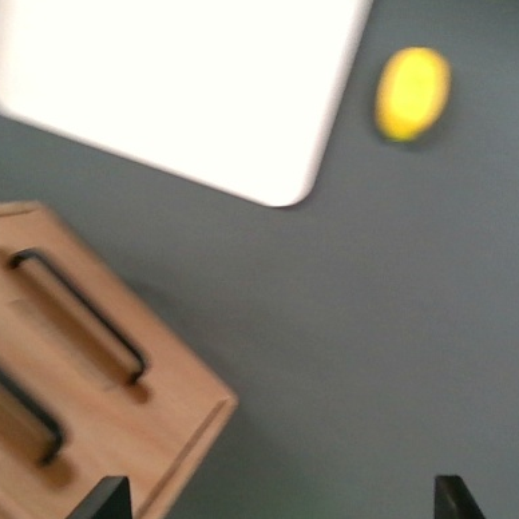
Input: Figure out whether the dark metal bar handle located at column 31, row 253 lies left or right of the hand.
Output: left
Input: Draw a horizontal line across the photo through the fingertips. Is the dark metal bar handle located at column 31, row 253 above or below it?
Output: above
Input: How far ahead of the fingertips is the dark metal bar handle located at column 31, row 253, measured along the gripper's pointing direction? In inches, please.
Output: 14 inches
